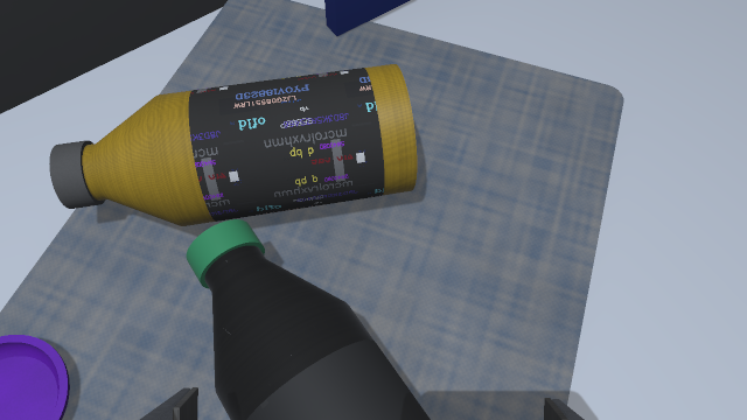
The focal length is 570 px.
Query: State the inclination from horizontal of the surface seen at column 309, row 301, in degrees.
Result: 40 degrees
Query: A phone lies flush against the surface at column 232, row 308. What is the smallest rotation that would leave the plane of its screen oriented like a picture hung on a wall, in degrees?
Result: 55 degrees
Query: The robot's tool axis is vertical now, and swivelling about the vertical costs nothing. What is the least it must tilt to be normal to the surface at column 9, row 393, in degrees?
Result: 0 degrees
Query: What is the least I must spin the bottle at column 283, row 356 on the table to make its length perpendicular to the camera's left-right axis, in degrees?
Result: 36 degrees
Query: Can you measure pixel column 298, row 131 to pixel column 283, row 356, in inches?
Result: 3.8 in
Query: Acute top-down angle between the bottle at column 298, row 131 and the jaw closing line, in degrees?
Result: 12 degrees
